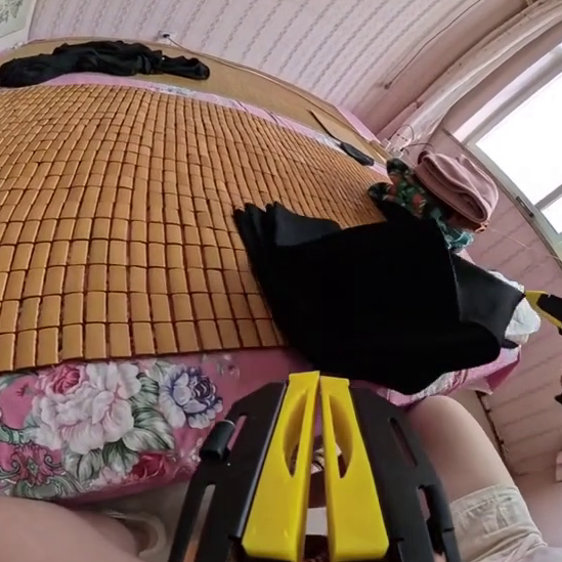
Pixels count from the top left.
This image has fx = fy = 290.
The z-distance from the camera to the surface at x=163, y=470 is 24 cm.
The surface at x=77, y=270 sits 32 cm from the camera.
The surface at x=428, y=174 and the surface at x=554, y=357 sit about 158 cm from each other.
Of the two, the surface at x=110, y=482 and the surface at x=554, y=357, the farther is the surface at x=554, y=357.
The distance of the surface at x=77, y=270 from the surface at x=110, y=482 is about 25 cm.
In camera coordinates, the surface at x=173, y=389 has a depth of 29 cm.
Measured from the camera, the surface at x=428, y=174 is 87 cm away.
The photo places the surface at x=168, y=162 at a depth of 58 cm.
